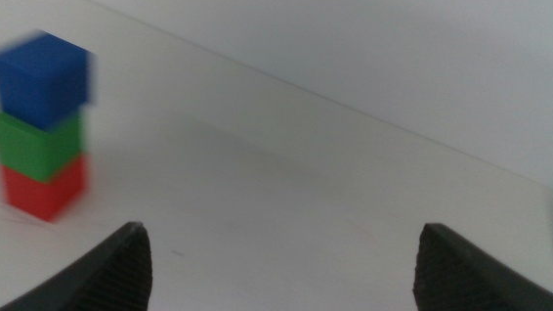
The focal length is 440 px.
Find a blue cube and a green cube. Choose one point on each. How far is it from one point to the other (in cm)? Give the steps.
Blue cube: at (42, 66), depth ≈ 32.7 cm
Green cube: at (35, 151), depth ≈ 34.7 cm
Difference across the image ≈ 6.5 cm
Depth difference = 34.7 − 32.7 = 2.0 cm
Total distance = √(difference across the image² + depth difference²) = √(6.5² + 2.0²) = 6.8 cm
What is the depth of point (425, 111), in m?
0.62
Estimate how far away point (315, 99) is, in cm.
62.8
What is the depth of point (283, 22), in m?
0.63
